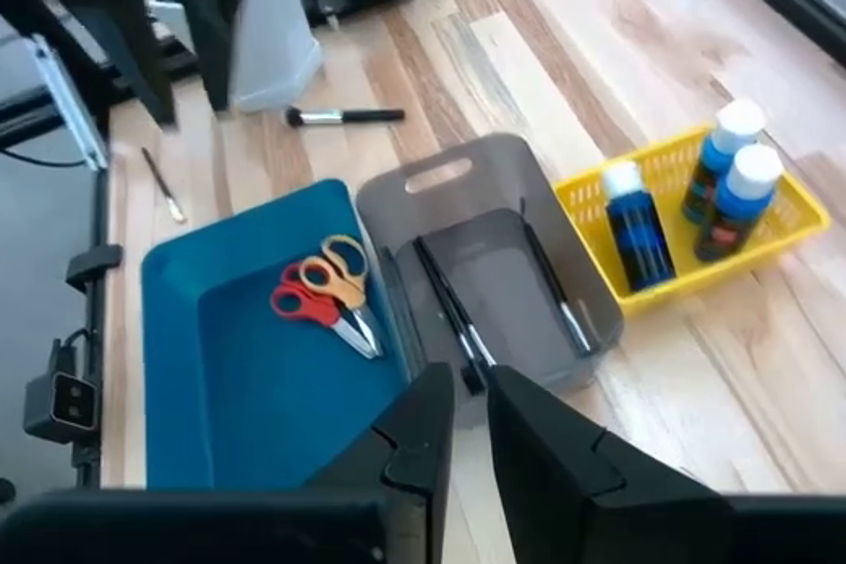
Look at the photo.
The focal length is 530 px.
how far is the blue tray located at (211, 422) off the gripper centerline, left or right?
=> 18.3 centimeters to the left
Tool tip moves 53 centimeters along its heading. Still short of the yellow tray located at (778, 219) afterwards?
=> no
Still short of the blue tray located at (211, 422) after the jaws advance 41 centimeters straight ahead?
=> no
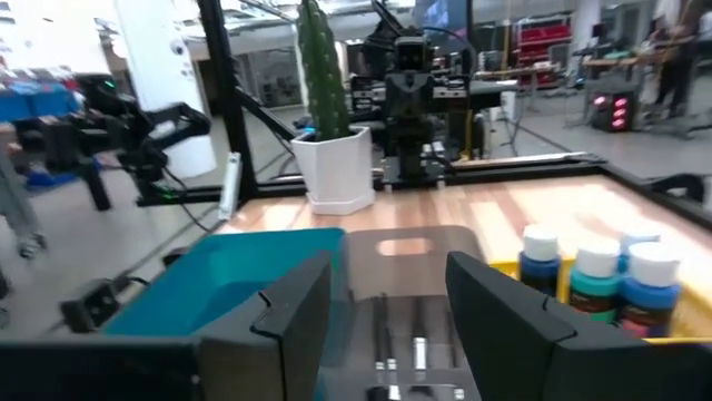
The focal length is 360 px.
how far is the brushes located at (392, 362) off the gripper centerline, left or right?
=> 2.0 centimeters to the right
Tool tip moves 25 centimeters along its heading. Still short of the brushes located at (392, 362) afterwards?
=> no
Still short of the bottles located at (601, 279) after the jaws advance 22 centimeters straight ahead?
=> no
